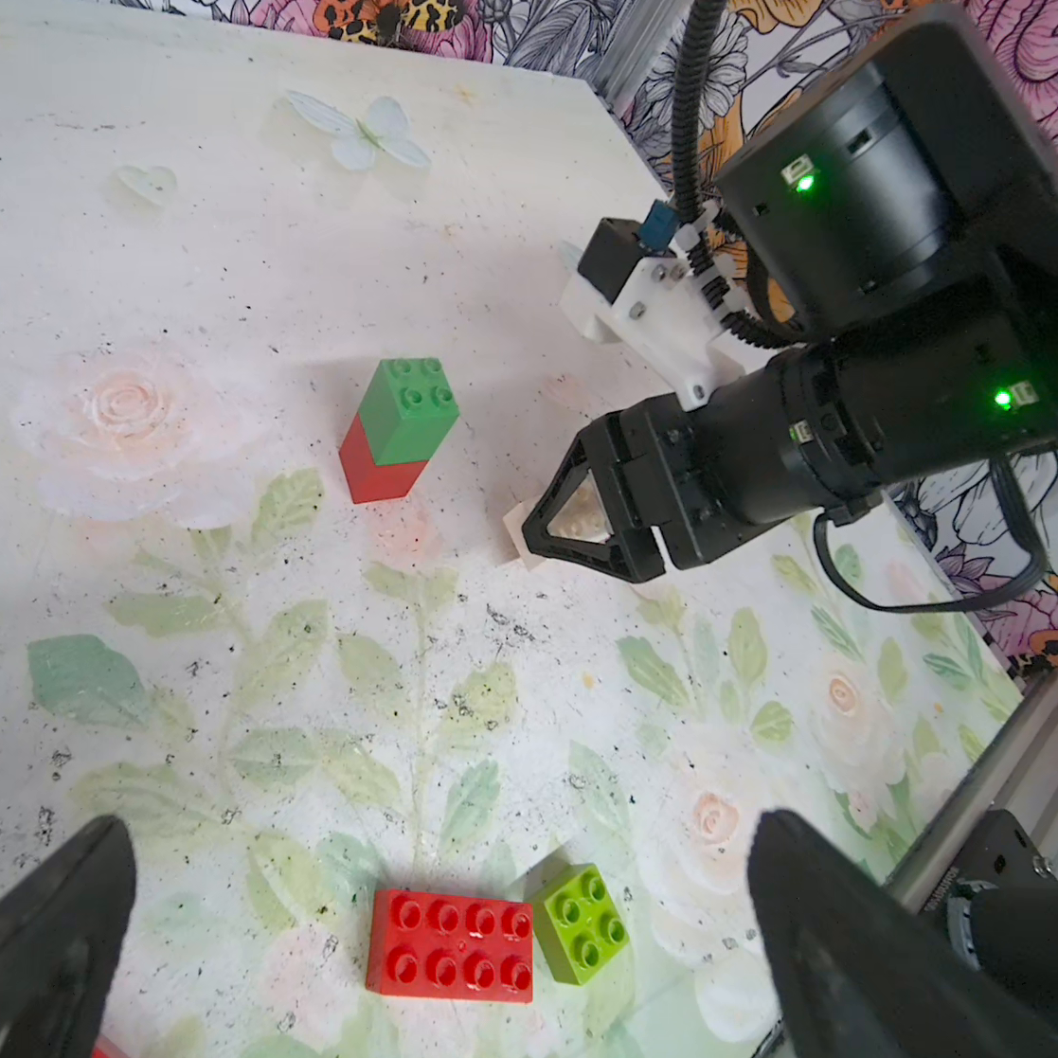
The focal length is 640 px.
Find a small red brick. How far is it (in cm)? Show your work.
Pixel: (448, 947)
Edges: (371, 940), (532, 957)
Apparent size = sqrt((532 - 371)^2 + (957 - 940)^2) = 162 px
Real size: about 6.6 cm
Distance from the camera = focal length * real size / apparent size = 640 * 6.6 / 162 = 26.1 cm
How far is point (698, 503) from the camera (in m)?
0.259
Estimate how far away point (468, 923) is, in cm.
25.3
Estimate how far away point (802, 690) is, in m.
0.415
